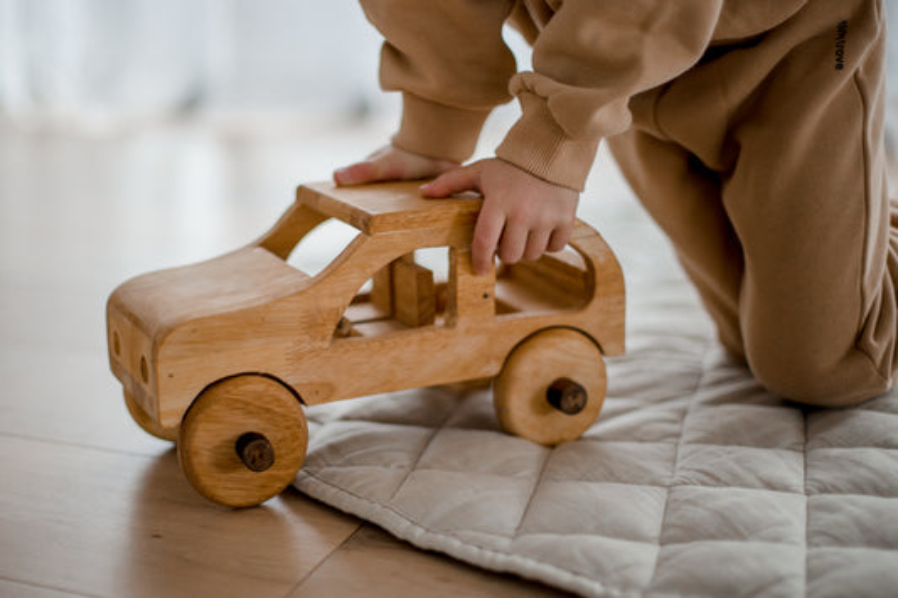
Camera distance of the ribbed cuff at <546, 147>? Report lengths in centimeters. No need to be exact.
90 cm

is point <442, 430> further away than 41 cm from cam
yes

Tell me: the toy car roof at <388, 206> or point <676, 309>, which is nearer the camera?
the toy car roof at <388, 206>

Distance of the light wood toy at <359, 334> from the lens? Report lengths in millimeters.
943 mm

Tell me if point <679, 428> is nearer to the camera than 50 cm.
no

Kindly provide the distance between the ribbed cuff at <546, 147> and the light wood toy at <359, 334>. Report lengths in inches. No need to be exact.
7 in

